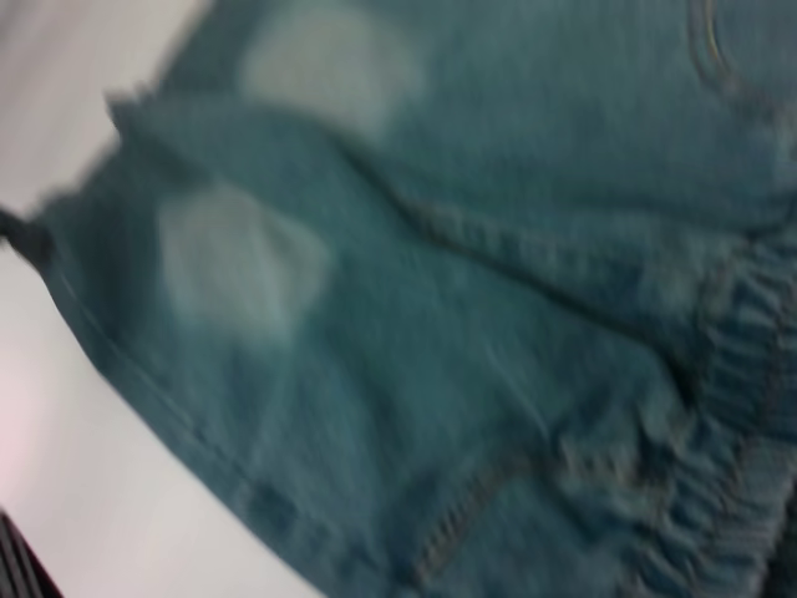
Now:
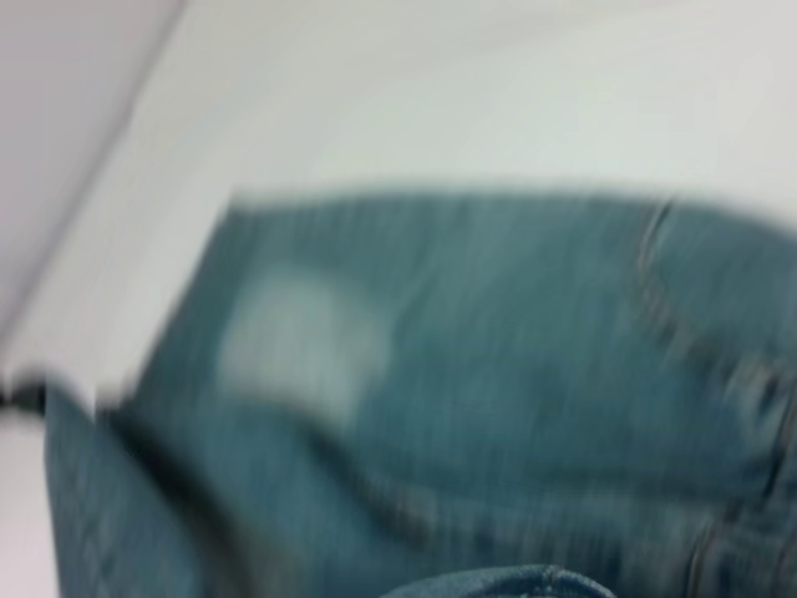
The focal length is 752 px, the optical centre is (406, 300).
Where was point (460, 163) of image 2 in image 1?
out of view
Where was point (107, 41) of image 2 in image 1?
out of view
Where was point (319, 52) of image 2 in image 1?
out of view
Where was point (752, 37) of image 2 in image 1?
out of view
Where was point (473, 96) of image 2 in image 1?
out of view
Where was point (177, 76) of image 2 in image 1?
out of view
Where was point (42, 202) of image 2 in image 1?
out of view
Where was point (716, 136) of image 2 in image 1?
out of view
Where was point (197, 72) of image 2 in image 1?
out of view
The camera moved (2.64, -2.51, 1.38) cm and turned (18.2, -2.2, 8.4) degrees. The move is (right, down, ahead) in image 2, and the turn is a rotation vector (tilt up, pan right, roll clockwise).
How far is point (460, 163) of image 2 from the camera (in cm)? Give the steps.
Same point in image 1: out of view, so can't triangulate
Depth by eye: about 44.9 cm
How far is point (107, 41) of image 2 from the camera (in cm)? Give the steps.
Same point in image 1: out of view, so can't triangulate
Depth by eye: about 87.9 cm
